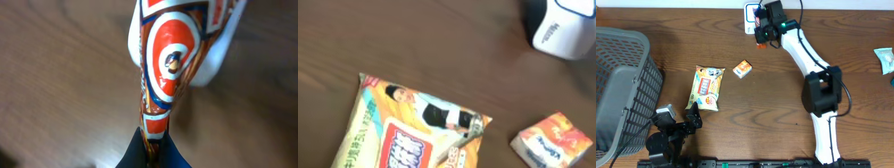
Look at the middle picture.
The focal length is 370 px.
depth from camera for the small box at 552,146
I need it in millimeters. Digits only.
374
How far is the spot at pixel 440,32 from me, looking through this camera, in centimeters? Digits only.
48.0
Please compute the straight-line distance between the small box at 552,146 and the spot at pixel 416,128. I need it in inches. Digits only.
5.8
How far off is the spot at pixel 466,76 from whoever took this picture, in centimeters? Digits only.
43.9
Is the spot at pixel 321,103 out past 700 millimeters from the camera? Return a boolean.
False
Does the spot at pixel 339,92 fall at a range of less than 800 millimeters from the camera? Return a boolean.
True
